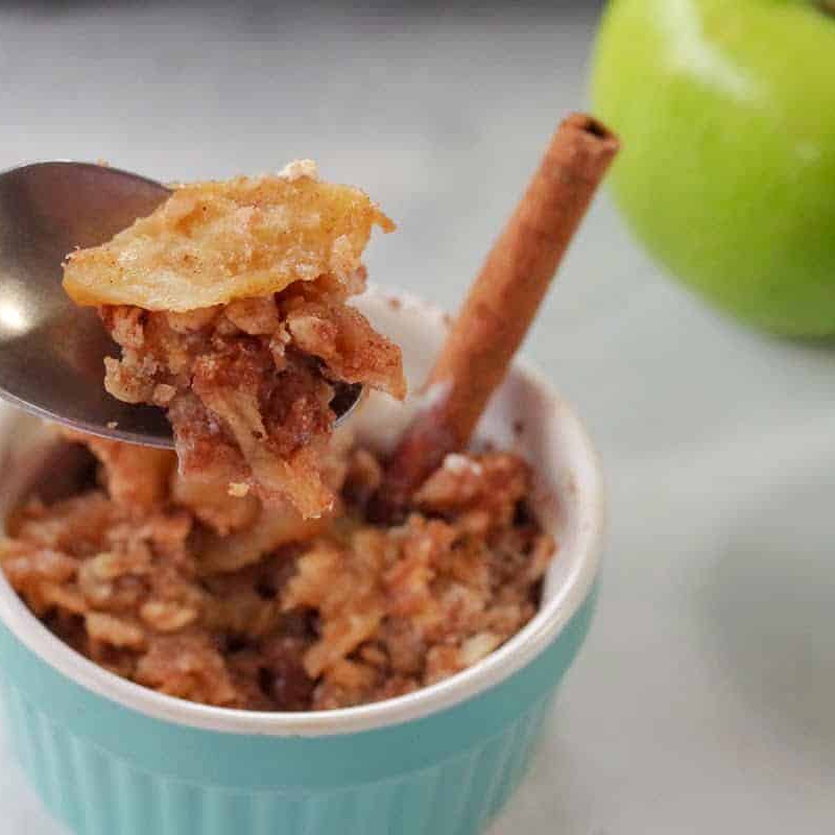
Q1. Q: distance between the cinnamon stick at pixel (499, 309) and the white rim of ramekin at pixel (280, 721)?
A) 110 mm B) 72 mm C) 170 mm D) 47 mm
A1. B

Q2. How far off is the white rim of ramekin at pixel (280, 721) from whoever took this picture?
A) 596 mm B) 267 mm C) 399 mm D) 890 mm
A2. B

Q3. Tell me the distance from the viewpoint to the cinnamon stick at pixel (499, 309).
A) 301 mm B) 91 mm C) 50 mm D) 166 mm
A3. A

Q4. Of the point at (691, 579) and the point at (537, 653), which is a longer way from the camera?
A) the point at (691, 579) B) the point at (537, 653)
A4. A

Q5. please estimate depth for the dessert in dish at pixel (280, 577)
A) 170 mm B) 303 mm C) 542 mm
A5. B

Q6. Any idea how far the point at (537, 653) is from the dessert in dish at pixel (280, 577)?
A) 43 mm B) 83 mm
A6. A

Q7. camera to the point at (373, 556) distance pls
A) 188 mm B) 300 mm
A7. B

